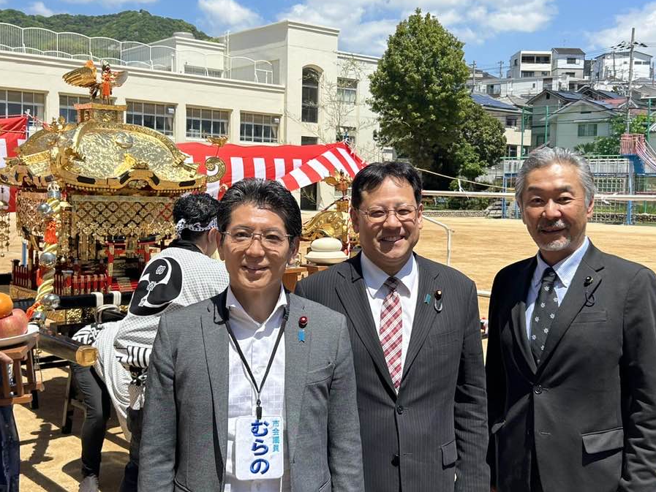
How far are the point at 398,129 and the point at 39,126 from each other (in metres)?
28.2

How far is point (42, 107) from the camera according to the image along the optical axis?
91.5 ft

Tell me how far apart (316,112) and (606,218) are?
1645cm

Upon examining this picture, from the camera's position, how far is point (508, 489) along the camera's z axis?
91.3 inches

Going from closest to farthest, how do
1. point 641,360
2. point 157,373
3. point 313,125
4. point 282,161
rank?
point 157,373
point 641,360
point 282,161
point 313,125

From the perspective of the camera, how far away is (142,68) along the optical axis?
30557 millimetres

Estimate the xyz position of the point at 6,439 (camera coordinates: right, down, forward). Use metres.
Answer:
(-1.28, 0.77, 2.66)

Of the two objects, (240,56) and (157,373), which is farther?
(240,56)

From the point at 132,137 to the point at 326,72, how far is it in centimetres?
3194

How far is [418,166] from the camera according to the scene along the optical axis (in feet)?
123

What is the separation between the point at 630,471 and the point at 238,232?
147cm

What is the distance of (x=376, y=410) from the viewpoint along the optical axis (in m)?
2.13

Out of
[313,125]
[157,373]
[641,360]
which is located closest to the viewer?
[157,373]

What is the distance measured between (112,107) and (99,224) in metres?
1.12

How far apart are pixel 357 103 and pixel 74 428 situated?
1435 inches

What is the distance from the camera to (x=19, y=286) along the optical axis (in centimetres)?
653

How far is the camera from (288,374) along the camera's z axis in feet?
6.08

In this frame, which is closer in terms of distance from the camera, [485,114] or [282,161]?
[282,161]

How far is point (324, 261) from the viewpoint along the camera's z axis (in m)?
5.63

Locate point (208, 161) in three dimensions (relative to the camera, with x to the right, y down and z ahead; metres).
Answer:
(-1.13, -0.79, 6.27)

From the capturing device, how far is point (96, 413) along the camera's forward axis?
13.3ft

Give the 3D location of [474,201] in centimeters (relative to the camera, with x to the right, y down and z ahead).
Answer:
(850, -258, 3856)

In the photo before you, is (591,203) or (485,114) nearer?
(591,203)
